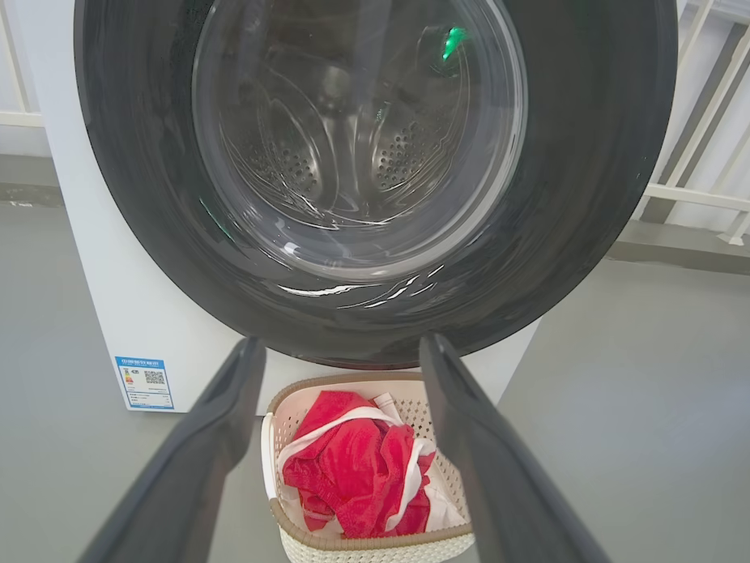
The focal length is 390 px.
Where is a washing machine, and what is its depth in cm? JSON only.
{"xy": [480, 144], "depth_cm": 42.1}
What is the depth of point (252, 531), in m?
0.491
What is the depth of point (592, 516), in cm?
58.1
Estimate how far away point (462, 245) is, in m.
0.465
